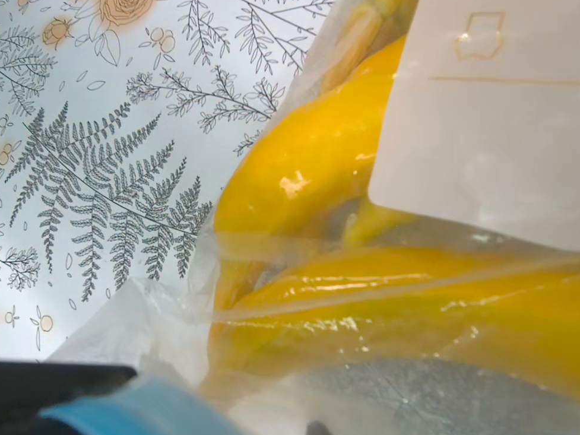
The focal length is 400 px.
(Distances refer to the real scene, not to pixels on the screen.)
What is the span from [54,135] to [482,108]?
0.725ft

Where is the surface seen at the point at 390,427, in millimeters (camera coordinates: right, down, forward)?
(36, 75, 163)

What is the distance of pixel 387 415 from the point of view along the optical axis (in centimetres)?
16.4

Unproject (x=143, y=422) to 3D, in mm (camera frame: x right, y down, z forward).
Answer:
(-23, 30, 59)

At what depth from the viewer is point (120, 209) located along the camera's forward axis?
202mm

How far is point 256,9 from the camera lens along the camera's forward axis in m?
0.21

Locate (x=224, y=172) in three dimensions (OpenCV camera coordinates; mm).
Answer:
(-34, -21, 196)

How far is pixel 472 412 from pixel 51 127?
0.815 feet

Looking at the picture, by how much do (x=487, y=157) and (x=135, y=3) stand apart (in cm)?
21.7

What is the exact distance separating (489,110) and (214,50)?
0.501 feet

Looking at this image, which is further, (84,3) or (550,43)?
(84,3)

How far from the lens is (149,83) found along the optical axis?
0.709ft

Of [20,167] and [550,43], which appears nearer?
[550,43]

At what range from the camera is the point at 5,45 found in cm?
24.4

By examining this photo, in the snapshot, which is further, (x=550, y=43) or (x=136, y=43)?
(x=136, y=43)

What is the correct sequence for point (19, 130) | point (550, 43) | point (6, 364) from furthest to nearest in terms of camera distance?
1. point (19, 130)
2. point (550, 43)
3. point (6, 364)

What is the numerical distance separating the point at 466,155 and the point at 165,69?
0.560 feet

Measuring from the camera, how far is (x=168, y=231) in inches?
7.69

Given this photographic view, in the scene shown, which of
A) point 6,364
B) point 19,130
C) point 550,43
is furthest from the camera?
point 19,130

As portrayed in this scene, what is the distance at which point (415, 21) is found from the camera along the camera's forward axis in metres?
0.11

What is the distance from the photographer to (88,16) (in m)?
0.23

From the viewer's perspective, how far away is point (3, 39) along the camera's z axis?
0.25 metres

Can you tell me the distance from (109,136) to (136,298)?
0.09m
